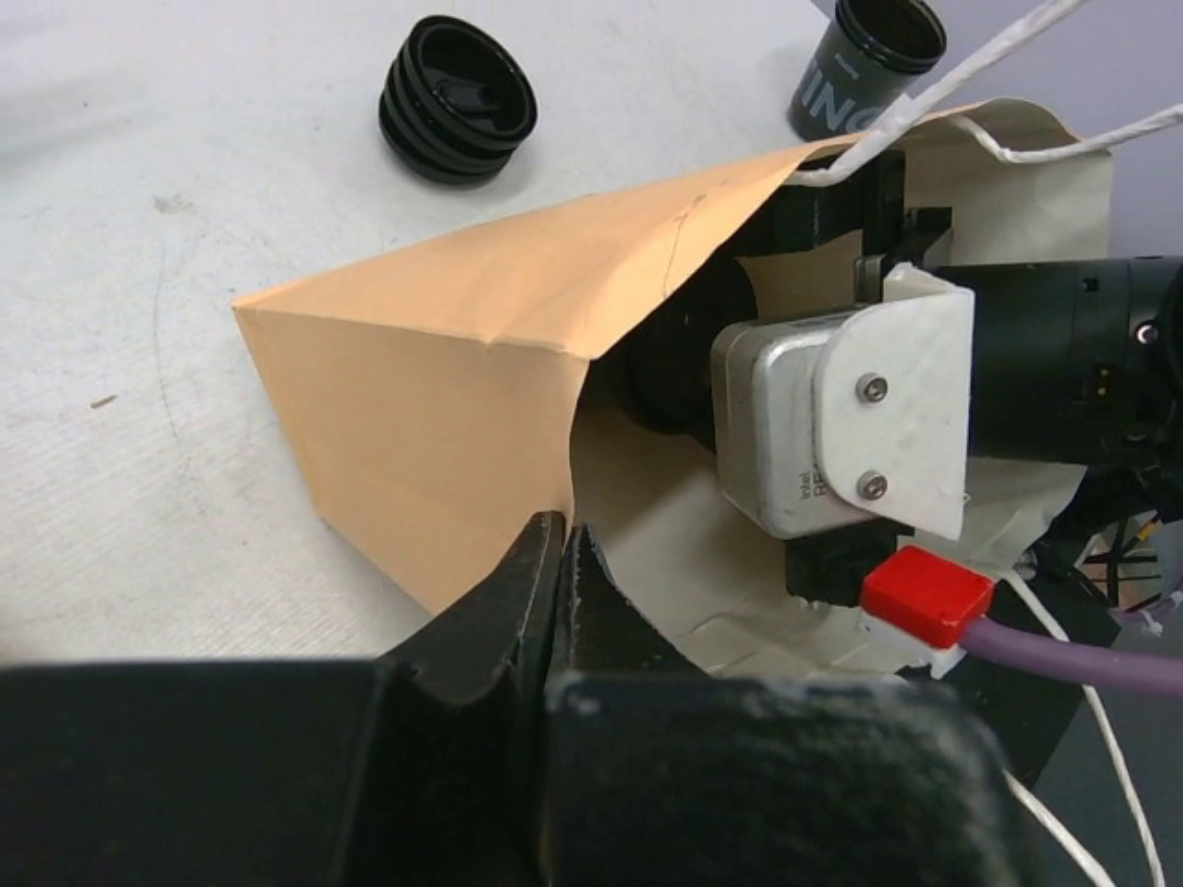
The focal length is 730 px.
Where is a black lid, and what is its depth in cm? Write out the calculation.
Position in the image: (457, 106)
Edge pixels: (395, 58), (512, 152)
Size in pixels = sqrt((512 - 395)^2 + (152 - 58)^2) = 150 px
Real size ≈ 8.7 cm
Distance from the camera = focal length * real size / size in pixels = 730 * 8.7 / 150 = 42.3 cm
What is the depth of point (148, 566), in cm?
34.2
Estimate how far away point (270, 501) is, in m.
0.371
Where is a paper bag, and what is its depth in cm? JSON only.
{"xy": [477, 377], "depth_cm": 13.6}
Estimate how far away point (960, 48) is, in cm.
68.8
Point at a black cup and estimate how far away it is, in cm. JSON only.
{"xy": [877, 45], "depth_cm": 51.8}
